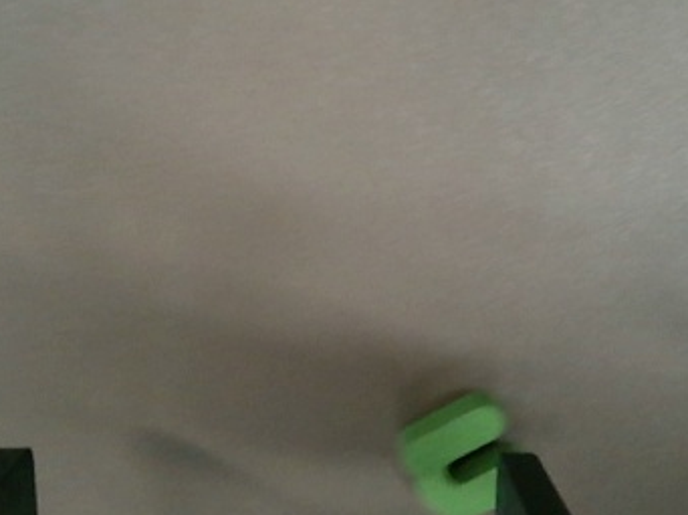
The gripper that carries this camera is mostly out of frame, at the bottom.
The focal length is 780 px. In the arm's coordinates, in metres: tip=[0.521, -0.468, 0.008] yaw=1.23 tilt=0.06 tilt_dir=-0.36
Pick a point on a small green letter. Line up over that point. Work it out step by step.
Small green letter: pixel (448, 451)
Going straight down, the gripper lands at: (270, 463)
Offset right in the image ≈ 0.039 m
Offset up in the image ≈ 0.006 m
Image right, in the arm's axes = (cos(yaw), sin(yaw)) = (cos(1.23), sin(1.23)) = (0.334, 0.942)
Image up, in the arm's axes = (-sin(yaw), cos(yaw)) = (-0.942, 0.334)
Move = offset right * image right + offset up * image up = 0.039 * (0.334, 0.942) + 0.006 * (-0.942, 0.334) = (0.007, 0.039) m
Goal = tip + move = (0.521, -0.468) + (0.007, 0.039) = (0.528, -0.429) m
Distance to move = sqrt(0.007^2 + 0.039^2) = 0.040 m
Lined up to begin with (within 0.02 m)? 0.040 >= 0.02, so no
